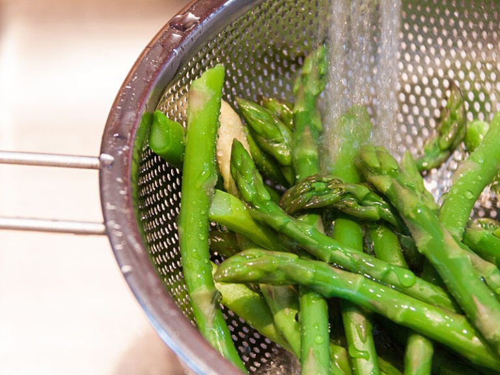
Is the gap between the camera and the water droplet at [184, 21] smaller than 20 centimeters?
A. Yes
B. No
B
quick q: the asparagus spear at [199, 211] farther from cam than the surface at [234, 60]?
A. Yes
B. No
B
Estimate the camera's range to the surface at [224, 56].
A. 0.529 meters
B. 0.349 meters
B
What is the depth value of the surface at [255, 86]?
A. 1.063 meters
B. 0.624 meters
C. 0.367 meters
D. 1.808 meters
C
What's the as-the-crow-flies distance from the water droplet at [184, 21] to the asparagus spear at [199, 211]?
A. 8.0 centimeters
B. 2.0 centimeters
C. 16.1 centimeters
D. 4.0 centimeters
A
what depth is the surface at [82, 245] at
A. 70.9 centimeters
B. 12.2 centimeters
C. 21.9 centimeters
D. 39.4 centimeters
D
